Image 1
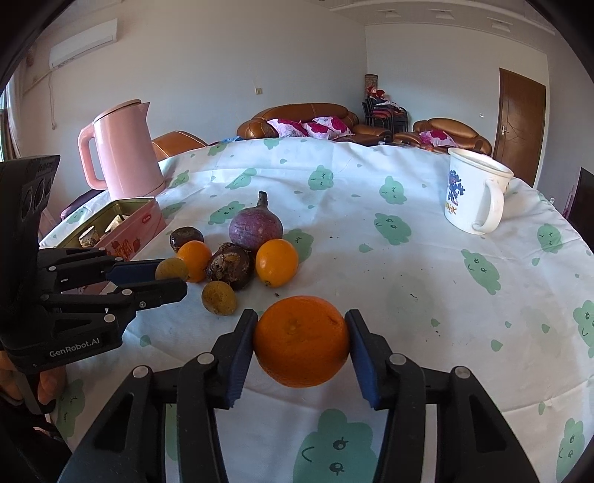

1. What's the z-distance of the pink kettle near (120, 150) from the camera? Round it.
The camera's distance to the pink kettle near (120, 150) comes out to 0.32 metres.
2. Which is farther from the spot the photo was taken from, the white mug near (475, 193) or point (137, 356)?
For the white mug near (475, 193) versus point (137, 356), the deeper object is the white mug near (475, 193).
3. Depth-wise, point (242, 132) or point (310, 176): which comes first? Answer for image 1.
Comparing point (242, 132) with point (310, 176), the nearer to the camera is point (310, 176).
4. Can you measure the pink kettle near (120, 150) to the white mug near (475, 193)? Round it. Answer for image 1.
From the pink kettle near (120, 150) to the white mug near (475, 193) it is 0.60 metres.
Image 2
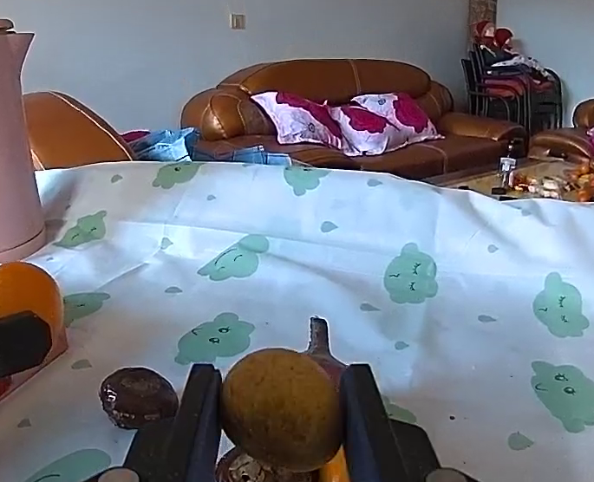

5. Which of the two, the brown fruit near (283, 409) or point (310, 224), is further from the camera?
Between the brown fruit near (283, 409) and point (310, 224), the one lying at greater depth is point (310, 224).
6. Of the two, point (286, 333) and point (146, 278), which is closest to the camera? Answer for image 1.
Of point (146, 278) and point (286, 333), the one nearer the lens is point (286, 333).
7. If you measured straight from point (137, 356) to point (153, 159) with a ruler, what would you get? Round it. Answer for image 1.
The vector from point (137, 356) to point (153, 159) has a length of 0.44 metres.
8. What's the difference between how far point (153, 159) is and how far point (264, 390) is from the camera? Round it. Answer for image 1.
Point (153, 159) is more remote from the camera than point (264, 390) by 0.27 metres.
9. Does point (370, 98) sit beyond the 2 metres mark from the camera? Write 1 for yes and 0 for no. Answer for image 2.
1
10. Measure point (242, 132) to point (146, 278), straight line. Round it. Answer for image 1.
As the crow flies, point (242, 132) to point (146, 278) is 2.68 metres.
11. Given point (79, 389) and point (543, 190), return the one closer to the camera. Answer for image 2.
Between point (79, 389) and point (543, 190), the one that comes first in depth is point (79, 389).
